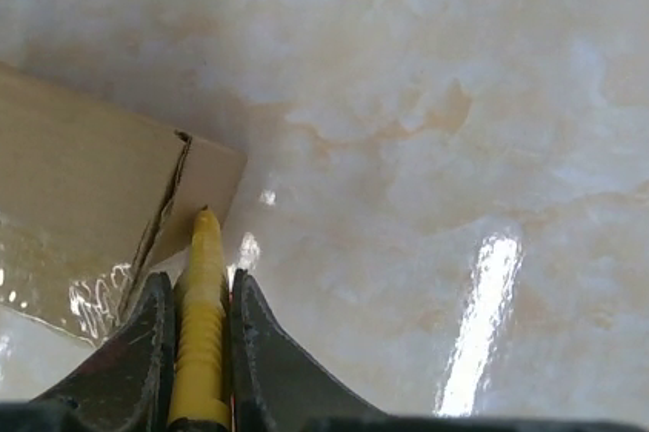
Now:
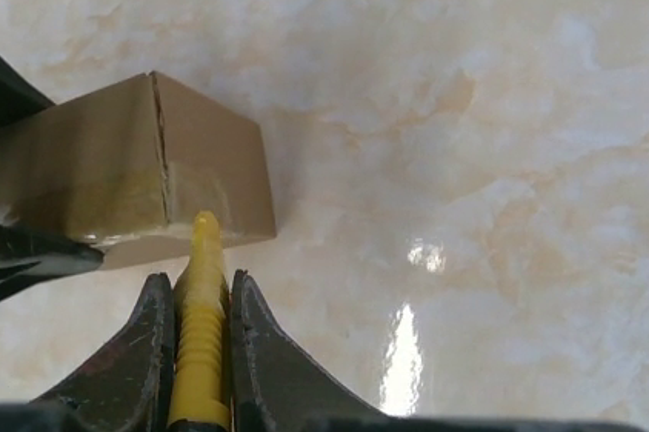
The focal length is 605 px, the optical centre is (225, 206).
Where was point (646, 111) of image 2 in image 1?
[646, 158]
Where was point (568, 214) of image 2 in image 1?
[554, 260]
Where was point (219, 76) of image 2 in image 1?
[153, 41]
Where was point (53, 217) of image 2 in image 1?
moved
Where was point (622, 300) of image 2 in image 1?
[595, 354]
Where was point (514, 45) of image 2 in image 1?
[519, 61]
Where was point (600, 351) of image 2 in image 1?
[568, 404]
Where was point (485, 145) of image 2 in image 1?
[475, 173]
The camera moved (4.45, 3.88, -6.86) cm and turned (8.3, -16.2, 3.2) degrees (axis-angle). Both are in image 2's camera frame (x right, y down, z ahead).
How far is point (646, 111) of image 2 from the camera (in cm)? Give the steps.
Match in image 1: (646, 158)
Lens distortion: small
Without the rotation = (646, 158) rotated by (-8.3, 16.2, -3.2) degrees = (967, 209)
Disparity in x = 967 - 646 = 321 px
Pixels from centre = 967 - 225 = 742 px
Depth = (focal length · move right - pixels from centre · move ahead) / disparity = (605 · 4.45 - 742 · (-6.86)) / 321 = (2692.25 - (-5090.12)) / 321 = 7782.37 / 321 = 24.2 cm
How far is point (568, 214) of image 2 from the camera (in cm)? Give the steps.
Match in image 1: (554, 260)
Lens distortion: small
Without the rotation = (554, 260) rotated by (-8.3, 16.2, -3.2) degrees = (844, 346)
Disparity in x = 844 - 568 = 276 px
Pixels from centre = 844 - 225 = 619 px
Depth = (focal length · move right - pixels from centre · move ahead) / disparity = (605 · 4.45 - 619 · (-6.86)) / 276 = (2692.25 - (-4246.34)) / 276 = 6938.59 / 276 = 25.1 cm
